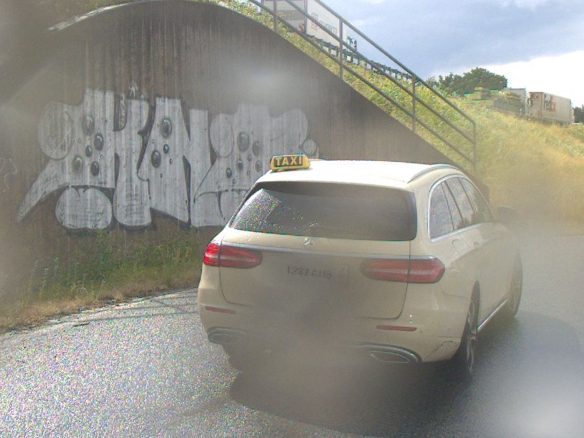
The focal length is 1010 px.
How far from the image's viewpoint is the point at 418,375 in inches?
247

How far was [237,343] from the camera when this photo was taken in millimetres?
6516

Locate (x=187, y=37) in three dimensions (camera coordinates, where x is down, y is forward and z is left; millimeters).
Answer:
(-2639, 15279, 1592)

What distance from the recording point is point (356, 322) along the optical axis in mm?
6309

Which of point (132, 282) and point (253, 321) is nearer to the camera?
point (253, 321)

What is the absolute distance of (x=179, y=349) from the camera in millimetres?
8059

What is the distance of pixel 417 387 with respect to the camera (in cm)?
617

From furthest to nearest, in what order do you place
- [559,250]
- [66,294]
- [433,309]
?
1. [559,250]
2. [66,294]
3. [433,309]

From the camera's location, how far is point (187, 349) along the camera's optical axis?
803 centimetres

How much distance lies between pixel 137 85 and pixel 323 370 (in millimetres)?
7879

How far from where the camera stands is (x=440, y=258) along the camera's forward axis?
640cm

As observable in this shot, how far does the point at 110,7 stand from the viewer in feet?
47.2

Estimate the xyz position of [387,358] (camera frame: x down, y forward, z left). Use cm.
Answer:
(80, 624, -58)

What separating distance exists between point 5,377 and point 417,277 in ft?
9.43

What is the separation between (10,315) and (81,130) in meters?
4.58

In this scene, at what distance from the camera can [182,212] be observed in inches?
593

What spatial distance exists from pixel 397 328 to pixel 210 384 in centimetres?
127

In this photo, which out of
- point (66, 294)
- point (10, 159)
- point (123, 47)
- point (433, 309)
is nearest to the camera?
point (433, 309)

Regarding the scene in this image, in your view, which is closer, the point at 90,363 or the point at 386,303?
the point at 386,303

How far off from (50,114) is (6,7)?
6.73ft

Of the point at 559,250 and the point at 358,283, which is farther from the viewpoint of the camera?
the point at 559,250

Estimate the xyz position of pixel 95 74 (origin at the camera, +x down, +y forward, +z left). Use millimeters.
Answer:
(-1856, 13420, 2649)

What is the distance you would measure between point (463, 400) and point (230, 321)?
1520 millimetres
